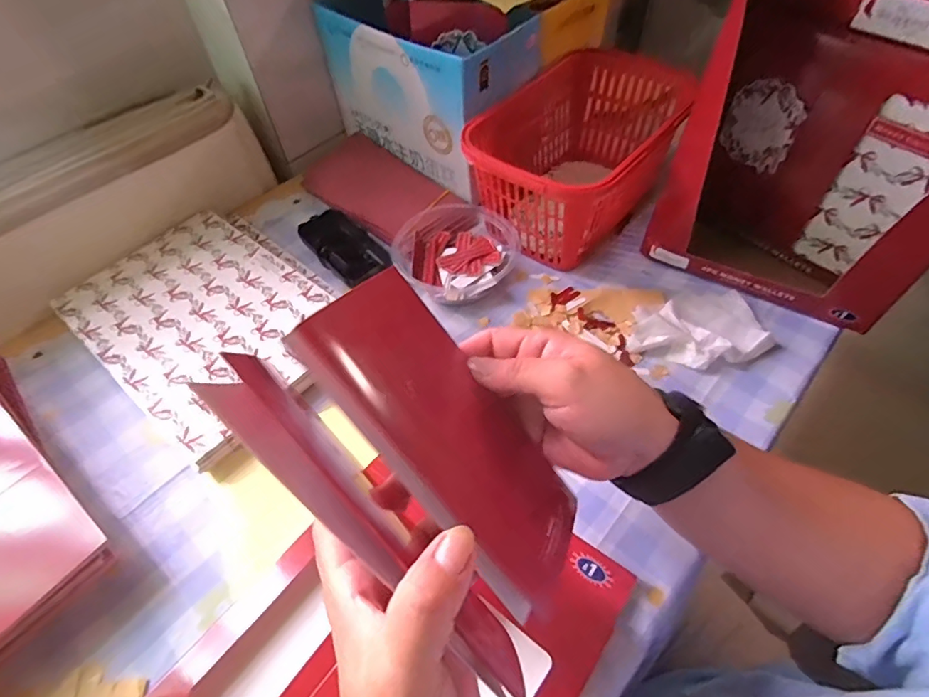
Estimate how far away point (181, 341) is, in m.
0.46
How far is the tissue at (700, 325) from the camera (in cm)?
42.8
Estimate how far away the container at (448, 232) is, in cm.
48.4
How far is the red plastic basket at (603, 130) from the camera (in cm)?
49.1
